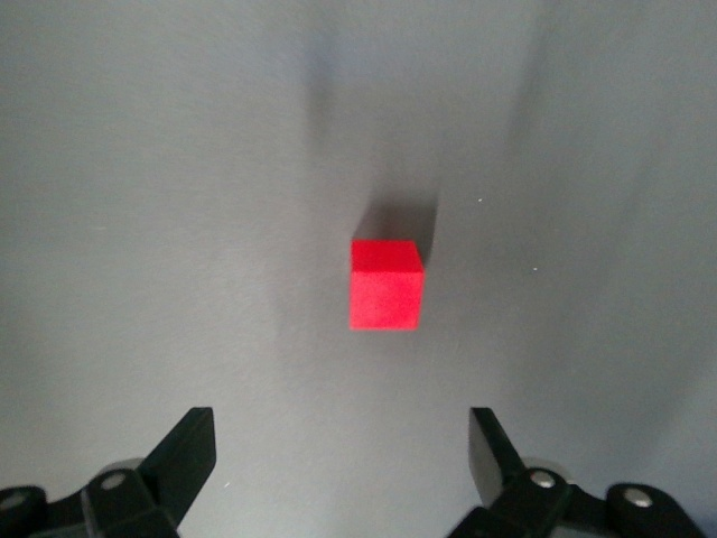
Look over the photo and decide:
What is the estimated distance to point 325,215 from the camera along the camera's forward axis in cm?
23.6

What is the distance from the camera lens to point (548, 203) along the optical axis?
239 millimetres

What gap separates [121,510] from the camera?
93 millimetres

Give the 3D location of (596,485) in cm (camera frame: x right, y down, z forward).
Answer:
(20.5, 18.8, 37.5)

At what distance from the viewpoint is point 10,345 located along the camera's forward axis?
0.269m

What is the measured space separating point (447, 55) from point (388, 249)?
0.322ft

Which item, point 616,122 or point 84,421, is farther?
point 84,421

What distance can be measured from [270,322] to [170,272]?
6.5cm

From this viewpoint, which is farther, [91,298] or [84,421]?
[84,421]

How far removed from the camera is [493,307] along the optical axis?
273 millimetres

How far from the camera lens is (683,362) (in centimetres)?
30.5

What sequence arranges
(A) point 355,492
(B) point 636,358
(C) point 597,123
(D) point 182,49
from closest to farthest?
(D) point 182,49 → (C) point 597,123 → (B) point 636,358 → (A) point 355,492

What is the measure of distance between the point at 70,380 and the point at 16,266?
8.7 centimetres

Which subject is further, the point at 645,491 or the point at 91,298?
the point at 91,298

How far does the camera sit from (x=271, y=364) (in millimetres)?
287

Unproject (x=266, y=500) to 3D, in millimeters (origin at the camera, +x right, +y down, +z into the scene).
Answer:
(-80, 193, 361)

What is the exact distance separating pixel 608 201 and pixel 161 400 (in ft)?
1.017

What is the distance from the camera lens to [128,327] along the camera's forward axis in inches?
10.49

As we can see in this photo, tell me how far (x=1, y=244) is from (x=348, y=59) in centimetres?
21.1

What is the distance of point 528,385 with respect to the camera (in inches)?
12.15

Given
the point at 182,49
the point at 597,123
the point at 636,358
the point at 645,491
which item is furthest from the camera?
the point at 636,358

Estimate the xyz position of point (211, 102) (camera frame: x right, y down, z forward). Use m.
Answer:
(-0.071, -0.080, 0.204)

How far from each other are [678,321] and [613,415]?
9.1 cm
